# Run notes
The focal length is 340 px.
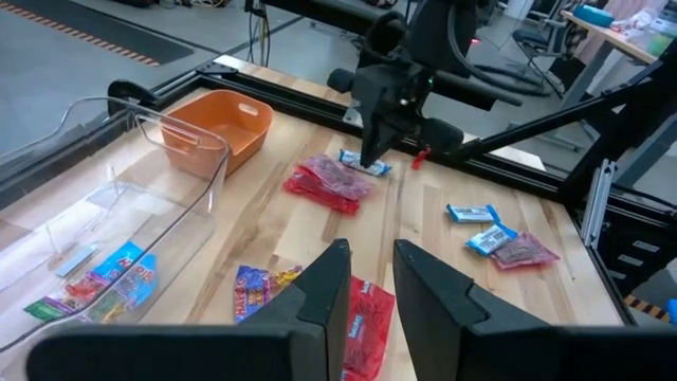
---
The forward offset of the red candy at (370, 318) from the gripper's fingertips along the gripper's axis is 18.8 centimetres.
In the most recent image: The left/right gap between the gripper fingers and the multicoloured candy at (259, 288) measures 9.2 centimetres left.
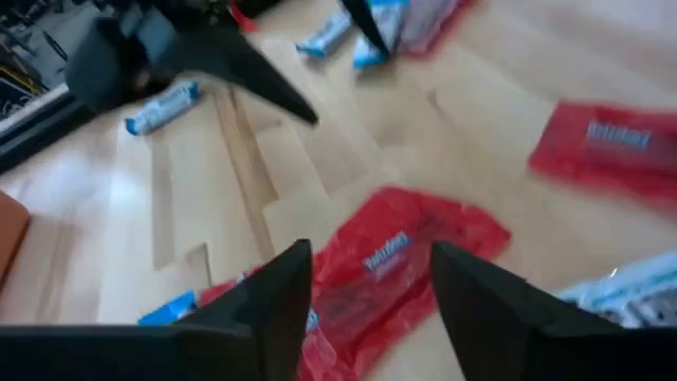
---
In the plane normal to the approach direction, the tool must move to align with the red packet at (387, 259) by 1.2 centimetres right and 3.3 centimetres down.
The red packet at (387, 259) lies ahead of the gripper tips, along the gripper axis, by 5.1 centimetres.
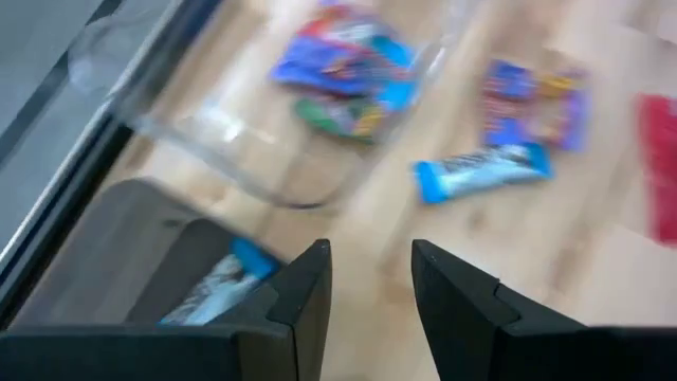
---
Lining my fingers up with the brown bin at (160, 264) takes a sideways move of 14.9 centimetres left.
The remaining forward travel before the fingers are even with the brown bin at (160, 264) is 13.0 centimetres.
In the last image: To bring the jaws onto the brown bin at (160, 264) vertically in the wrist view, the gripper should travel 8.4 centimetres down.
